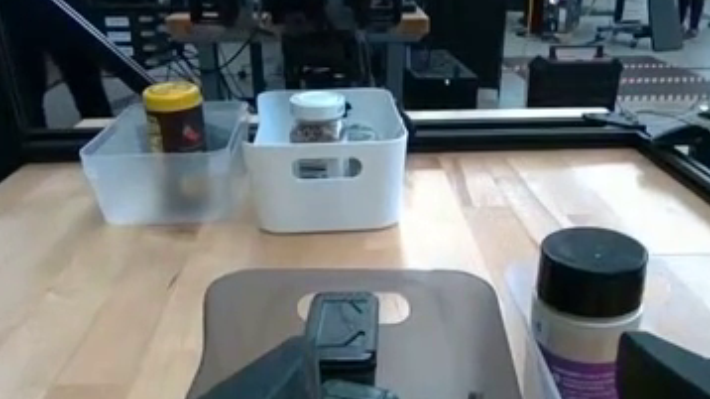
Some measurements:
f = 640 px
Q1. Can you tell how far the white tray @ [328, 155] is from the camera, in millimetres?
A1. 528mm

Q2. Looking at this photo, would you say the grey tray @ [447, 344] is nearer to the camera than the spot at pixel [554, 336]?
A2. no

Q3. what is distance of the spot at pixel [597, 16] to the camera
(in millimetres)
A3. 4886mm

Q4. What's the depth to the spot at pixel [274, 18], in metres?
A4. 0.555m

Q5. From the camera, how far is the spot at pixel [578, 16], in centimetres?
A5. 471.5cm

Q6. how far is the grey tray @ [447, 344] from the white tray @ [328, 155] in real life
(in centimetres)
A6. 24.0cm

